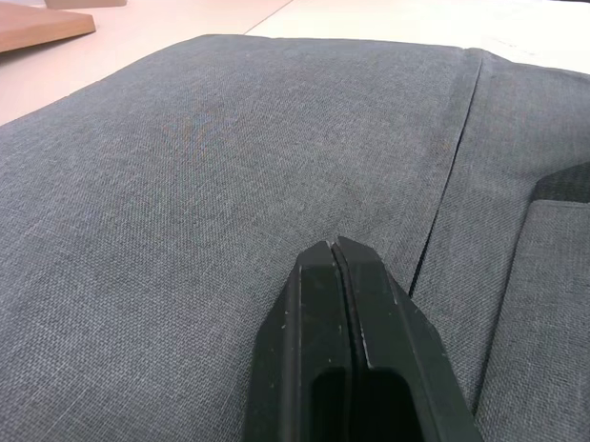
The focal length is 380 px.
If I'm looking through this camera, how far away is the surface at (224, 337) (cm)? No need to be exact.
Approx. 8 centimeters

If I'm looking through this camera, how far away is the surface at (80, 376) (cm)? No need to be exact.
Approx. 7 centimeters

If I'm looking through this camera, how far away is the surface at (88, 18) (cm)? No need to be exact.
Approx. 39 centimeters

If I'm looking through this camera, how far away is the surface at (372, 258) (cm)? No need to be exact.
Approx. 8 centimeters

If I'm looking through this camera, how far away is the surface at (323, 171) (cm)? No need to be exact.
Approx. 12 centimeters

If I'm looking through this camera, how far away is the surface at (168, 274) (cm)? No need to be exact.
Approx. 9 centimeters

